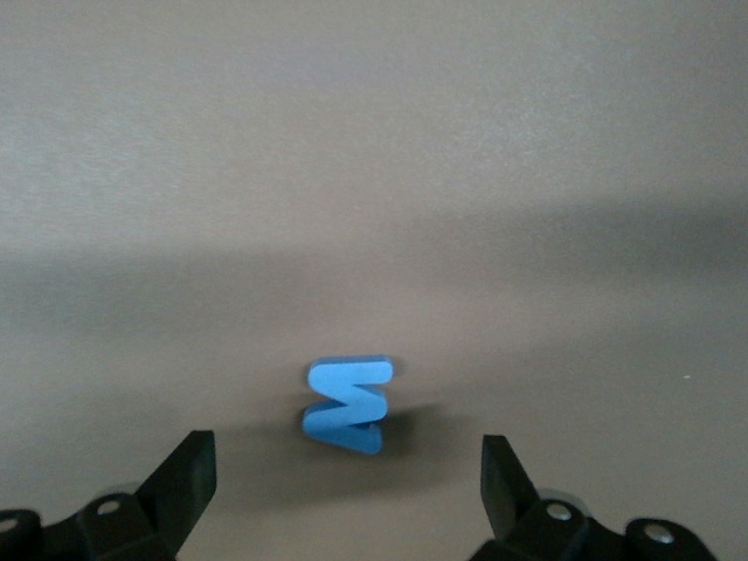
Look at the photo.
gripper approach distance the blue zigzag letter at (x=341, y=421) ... 1 centimetre
